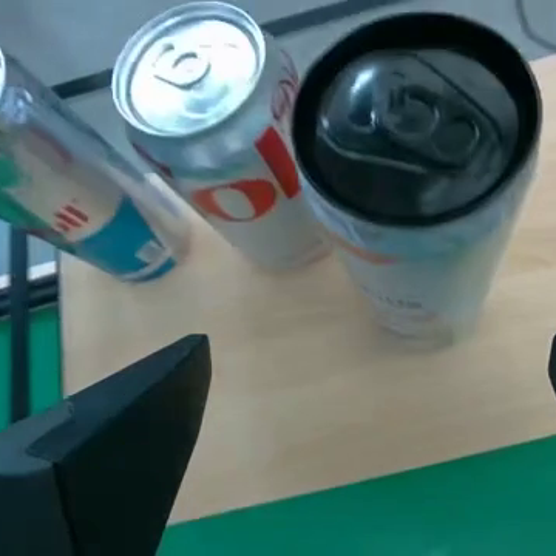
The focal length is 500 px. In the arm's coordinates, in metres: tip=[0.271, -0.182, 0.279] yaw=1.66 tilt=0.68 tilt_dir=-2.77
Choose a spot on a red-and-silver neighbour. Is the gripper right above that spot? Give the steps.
Red-and-silver neighbour: pixel (216, 130)
Going straight down, the gripper lands at: (430, 398)
Offset right in the image ≈ -0.057 m
Offset up in the image ≈ 0.075 m
Image right, in the arm's axes = (cos(yaw), sin(yaw)) = (cos(1.66), sin(1.66)) = (-0.089, 0.996)
Image up, in the arm's axes = (-sin(yaw), cos(yaw)) = (-0.996, -0.089)
Move = offset right * image right + offset up * image up = -0.057 * (-0.089, 0.996) + 0.075 * (-0.996, -0.089) = (-0.070, -0.063) m
Goal = tip + move = (0.271, -0.182) + (-0.070, -0.063) = (0.201, -0.245) m
Length of the move = sqrt((-0.070)^2 + (-0.063)^2) = 0.094 m
Lined up (within 0.02 m)? 0.094 >= 0.02, so no
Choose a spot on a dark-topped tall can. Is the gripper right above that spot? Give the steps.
Dark-topped tall can: pixel (417, 172)
Going straight down, the gripper lands at: (430, 398)
Offset right in the image ≈ 0.007 m, ignoring height (the point only appears left of the landing spot because of the viewpoint)
Offset up in the image ≈ 0.041 m
Image right, in the arm's axes = (cos(yaw), sin(yaw)) = (cos(1.66), sin(1.66)) = (-0.089, 0.996)
Image up, in the arm's axes = (-sin(yaw), cos(yaw)) = (-0.996, -0.089)
Move = offset right * image right + offset up * image up = 0.007 * (-0.089, 0.996) + 0.041 * (-0.996, -0.089) = (-0.041, 0.003) m
Goal = tip + move = (0.271, -0.182) + (-0.041, 0.003) = (0.230, -0.179) m
Length of the move = sqrt((-0.041)^2 + 0.003^2) = 0.041 m
Lined up (within 0.02 m)? 0.041 >= 0.02, so no
